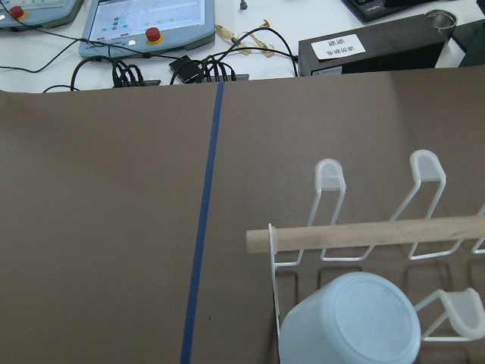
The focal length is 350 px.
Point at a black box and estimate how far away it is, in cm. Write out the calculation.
Pixel: (408, 43)
Edge pixels: (299, 49), (443, 40)
Apparent span = √((443 − 299)² + (49 − 40)²) = 144 px
Physical span ≈ 23.3 cm
Depth = focal length × physical span ÷ apparent span = 350 × 23.3 ÷ 144 = 56.6 cm
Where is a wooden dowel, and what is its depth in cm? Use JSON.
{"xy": [443, 229], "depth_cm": 20.1}
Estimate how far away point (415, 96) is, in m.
0.47
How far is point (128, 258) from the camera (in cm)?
40.3
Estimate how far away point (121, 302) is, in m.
0.38
